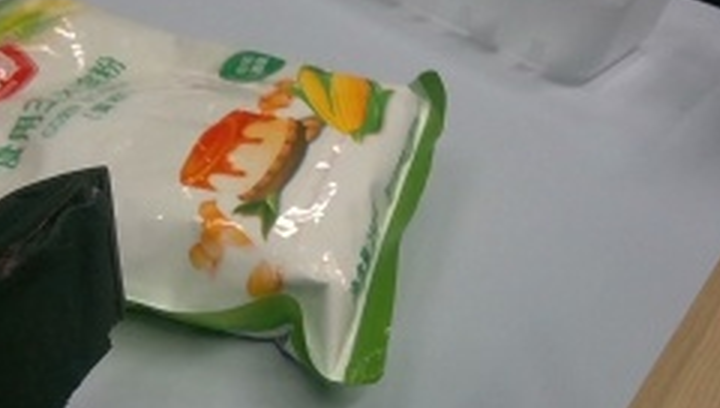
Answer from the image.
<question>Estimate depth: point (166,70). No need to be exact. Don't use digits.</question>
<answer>two hundred fifty-one millimetres</answer>
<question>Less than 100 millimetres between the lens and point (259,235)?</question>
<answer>no</answer>
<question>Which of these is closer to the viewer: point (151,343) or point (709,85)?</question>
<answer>point (151,343)</answer>
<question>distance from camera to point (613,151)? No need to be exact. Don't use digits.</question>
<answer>three hundred nineteen millimetres</answer>
